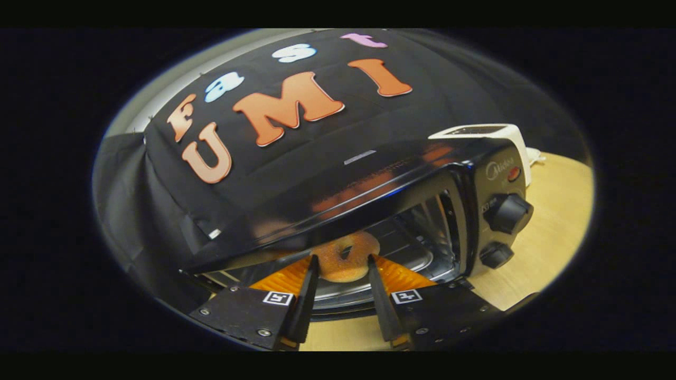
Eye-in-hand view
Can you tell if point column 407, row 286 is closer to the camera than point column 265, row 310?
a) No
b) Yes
a)

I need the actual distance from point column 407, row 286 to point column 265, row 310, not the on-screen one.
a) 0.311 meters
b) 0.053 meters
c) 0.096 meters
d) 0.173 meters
c)

